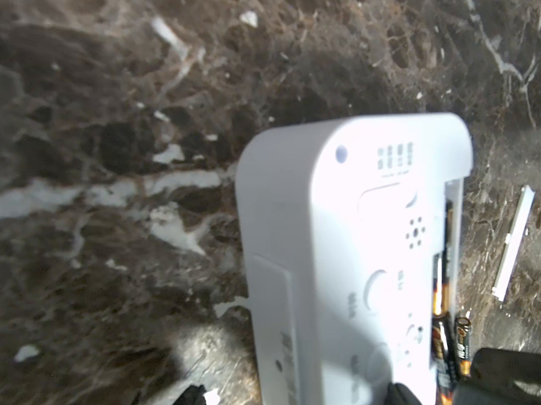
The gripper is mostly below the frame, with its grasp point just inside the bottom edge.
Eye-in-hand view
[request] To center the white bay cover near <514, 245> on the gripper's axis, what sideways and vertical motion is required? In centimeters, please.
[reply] right by 20.3 centimeters / down by 4.0 centimeters
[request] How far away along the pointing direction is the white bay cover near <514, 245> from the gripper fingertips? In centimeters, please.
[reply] 16.6 centimeters
